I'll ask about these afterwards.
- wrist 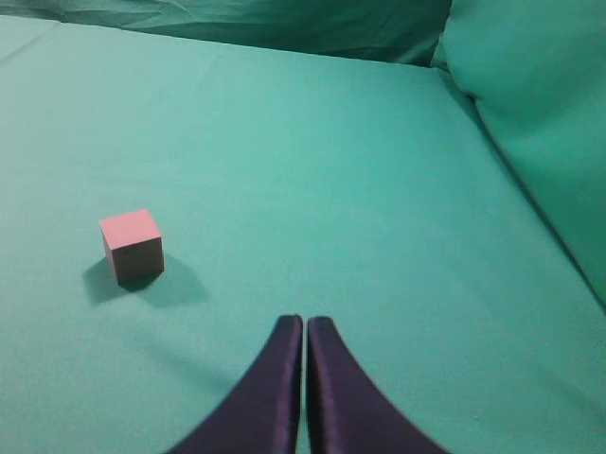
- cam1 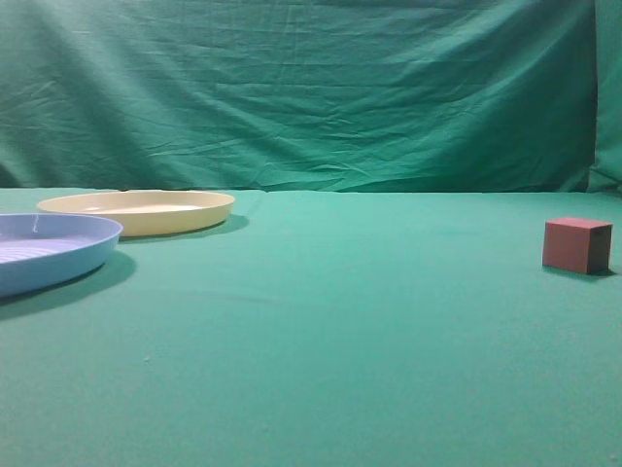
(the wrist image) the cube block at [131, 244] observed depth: 27.9 cm
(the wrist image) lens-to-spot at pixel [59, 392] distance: 23.6 cm
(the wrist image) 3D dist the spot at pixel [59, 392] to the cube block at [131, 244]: 8.6 cm
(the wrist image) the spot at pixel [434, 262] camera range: 33.4 cm
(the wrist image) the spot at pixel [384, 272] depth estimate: 32.1 cm
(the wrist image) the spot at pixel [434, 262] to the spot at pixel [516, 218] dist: 9.8 cm
